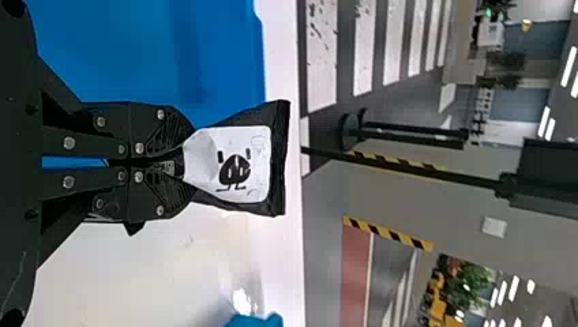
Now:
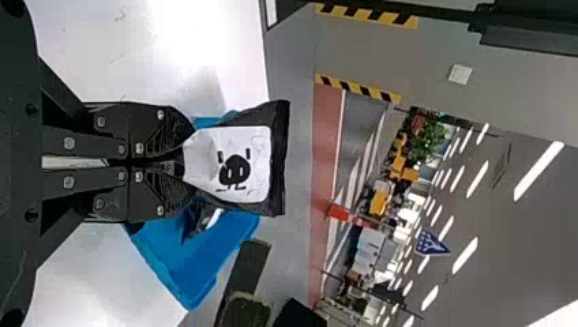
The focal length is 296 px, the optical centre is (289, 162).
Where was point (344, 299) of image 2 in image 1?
out of view
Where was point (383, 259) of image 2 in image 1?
out of view
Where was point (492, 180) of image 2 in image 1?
out of view
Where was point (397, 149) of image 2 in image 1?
[434, 291]
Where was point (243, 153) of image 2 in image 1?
moved
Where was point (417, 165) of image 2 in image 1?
[461, 312]
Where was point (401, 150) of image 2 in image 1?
[439, 293]
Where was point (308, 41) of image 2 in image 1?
[338, 186]
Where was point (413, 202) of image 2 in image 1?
out of view
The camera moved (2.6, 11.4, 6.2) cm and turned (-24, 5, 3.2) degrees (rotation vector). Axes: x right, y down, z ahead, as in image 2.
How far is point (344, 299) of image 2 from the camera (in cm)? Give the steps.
In image 1: out of view, so can't triangulate
Depth by eye ≈ 771.5 cm
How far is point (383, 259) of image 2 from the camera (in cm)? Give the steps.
In image 1: out of view, so can't triangulate
Depth by eye ≈ 830.9 cm
